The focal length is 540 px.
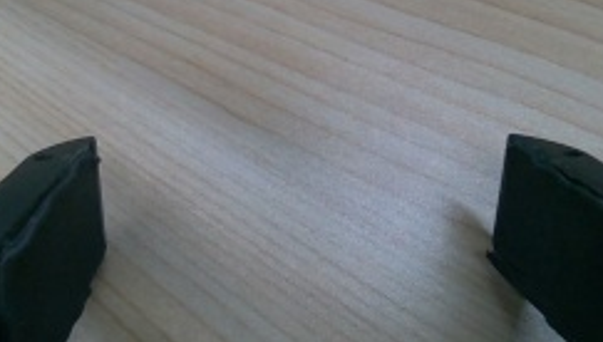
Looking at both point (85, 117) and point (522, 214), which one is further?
point (85, 117)

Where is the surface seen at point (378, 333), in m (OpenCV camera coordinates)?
(0.013, 0.029, 0.101)

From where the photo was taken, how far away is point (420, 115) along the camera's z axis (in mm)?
121

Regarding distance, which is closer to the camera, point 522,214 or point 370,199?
point 522,214

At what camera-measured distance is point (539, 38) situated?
5.19 inches

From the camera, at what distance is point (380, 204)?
0.365 ft

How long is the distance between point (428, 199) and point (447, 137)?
0.016 metres

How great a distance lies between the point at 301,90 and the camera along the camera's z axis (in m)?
0.121

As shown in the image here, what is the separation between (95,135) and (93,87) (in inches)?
0.47

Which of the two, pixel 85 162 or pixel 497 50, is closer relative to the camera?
pixel 85 162

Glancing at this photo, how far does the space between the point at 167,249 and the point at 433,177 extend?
0.056 m

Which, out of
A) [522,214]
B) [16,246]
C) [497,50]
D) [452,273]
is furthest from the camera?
[497,50]

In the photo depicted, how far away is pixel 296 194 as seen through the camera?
11.0 centimetres

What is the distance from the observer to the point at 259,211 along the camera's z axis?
0.355 ft

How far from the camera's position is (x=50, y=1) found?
0.125 m

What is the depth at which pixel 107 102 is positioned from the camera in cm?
11.5

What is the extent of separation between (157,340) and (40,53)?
71 mm

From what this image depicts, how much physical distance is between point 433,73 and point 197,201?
61mm

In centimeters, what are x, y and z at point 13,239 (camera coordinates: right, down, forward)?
(-3.3, 0.8, 5.9)

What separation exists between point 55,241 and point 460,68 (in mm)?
96

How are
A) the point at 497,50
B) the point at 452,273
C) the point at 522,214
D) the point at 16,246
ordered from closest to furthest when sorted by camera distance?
the point at 16,246 → the point at 522,214 → the point at 452,273 → the point at 497,50

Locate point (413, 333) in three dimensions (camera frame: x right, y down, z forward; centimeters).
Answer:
(2.0, 2.9, 10.1)

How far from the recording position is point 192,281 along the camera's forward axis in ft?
0.333
